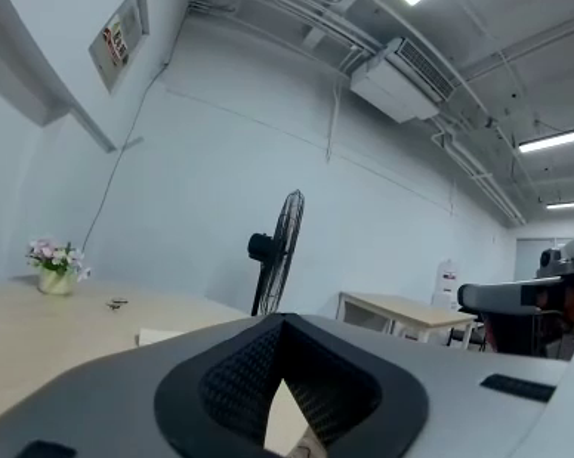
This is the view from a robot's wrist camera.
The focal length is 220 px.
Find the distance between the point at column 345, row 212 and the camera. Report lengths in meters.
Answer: About 2.35 metres
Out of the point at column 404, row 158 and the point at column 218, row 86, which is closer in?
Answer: The point at column 218, row 86
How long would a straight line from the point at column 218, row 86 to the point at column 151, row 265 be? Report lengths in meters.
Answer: About 1.69 metres
